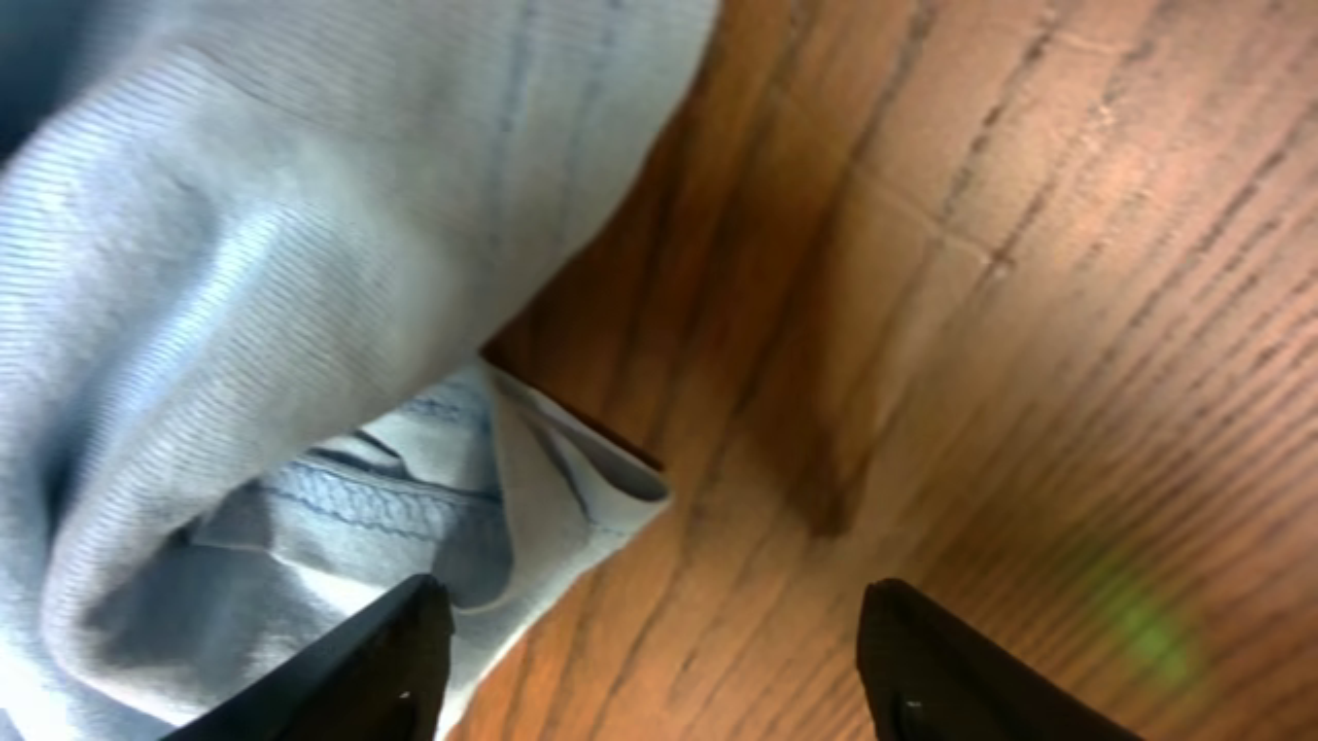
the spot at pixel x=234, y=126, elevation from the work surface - 1.8 cm
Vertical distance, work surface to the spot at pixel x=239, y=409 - 2.6 cm
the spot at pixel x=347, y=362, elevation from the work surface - 2.1 cm
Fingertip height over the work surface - 1.6 cm
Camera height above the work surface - 7.7 cm
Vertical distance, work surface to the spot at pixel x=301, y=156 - 1.8 cm
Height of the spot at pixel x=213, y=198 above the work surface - 2.0 cm
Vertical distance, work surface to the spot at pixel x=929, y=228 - 0.0 cm
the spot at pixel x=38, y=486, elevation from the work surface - 2.8 cm
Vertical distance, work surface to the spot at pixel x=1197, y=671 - 0.0 cm
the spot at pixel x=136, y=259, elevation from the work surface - 2.3 cm
